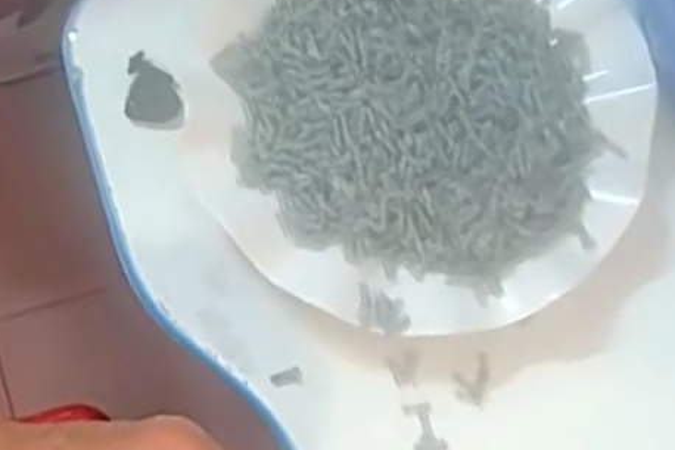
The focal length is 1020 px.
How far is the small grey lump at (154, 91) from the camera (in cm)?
42.9
